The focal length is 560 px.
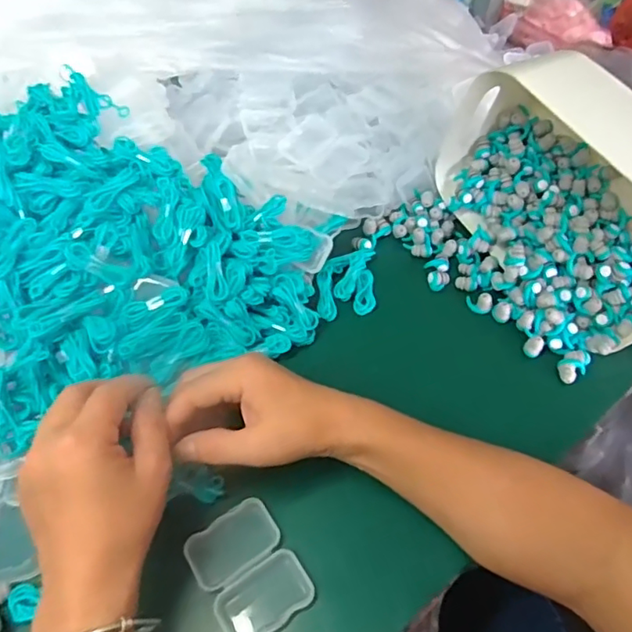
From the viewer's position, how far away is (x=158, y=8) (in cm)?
52.7

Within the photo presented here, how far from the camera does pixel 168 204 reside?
443 mm

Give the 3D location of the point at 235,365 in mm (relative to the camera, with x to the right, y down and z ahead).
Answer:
(-50, 30, 358)

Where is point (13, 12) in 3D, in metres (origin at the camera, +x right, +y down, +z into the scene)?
(-0.267, -0.271, 0.499)

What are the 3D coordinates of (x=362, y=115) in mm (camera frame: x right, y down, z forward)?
(49, -209, 564)

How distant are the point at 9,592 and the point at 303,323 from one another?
256mm

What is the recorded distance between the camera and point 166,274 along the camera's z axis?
1.477 ft

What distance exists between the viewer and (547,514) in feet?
1.122

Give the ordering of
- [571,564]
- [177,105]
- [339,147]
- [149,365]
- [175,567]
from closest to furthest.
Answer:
[571,564]
[175,567]
[149,365]
[339,147]
[177,105]

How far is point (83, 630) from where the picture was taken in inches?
11.39

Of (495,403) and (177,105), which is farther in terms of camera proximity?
(177,105)

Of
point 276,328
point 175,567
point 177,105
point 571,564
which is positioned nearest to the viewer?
point 571,564

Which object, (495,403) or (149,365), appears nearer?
(149,365)

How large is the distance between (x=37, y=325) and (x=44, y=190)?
0.108 m

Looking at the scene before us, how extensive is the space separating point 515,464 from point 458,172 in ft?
0.980

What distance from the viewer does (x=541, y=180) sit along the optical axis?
0.487m

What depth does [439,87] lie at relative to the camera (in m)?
0.567

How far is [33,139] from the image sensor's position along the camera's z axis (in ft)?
1.448

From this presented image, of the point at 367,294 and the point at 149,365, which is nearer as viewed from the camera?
the point at 149,365

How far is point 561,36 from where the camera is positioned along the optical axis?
0.732m

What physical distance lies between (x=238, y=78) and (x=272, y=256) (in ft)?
0.836

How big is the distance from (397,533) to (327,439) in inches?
3.44

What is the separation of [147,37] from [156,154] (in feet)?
0.457
